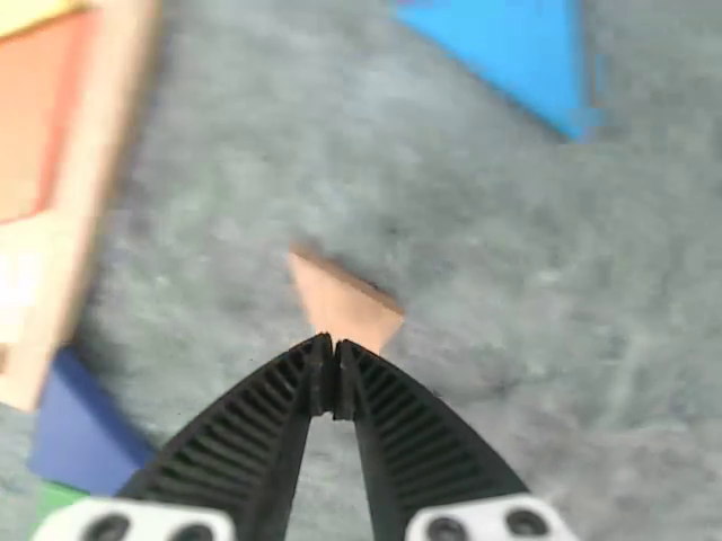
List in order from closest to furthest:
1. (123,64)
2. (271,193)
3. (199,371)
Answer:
(123,64)
(271,193)
(199,371)

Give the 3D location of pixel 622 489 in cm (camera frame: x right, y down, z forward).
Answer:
(8.5, 7.2, 16.5)

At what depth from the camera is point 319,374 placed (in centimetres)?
11.2

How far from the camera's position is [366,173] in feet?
0.419

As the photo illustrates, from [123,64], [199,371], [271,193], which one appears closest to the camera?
[123,64]

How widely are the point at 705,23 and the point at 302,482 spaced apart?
16.5 cm

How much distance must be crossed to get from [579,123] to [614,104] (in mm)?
13

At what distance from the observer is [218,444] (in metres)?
0.090

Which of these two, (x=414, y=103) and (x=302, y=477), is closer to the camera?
(x=414, y=103)

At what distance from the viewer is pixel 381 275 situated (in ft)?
0.455

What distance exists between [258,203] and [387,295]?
43mm

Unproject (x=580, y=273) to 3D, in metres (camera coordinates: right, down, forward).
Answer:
(0.060, 0.002, 0.136)

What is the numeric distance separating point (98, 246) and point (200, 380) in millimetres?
48

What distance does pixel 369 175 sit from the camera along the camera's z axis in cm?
12.8

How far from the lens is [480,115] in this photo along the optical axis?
0.121m

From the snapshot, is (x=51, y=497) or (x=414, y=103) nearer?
(x=414, y=103)

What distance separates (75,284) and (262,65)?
7.3 centimetres

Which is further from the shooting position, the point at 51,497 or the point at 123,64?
the point at 51,497

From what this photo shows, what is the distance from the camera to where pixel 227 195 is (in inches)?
5.12

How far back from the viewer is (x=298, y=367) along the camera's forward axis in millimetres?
114

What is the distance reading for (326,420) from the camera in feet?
0.515

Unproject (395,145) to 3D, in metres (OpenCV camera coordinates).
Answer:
(0.010, -0.029, 0.125)

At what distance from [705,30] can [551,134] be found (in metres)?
0.039
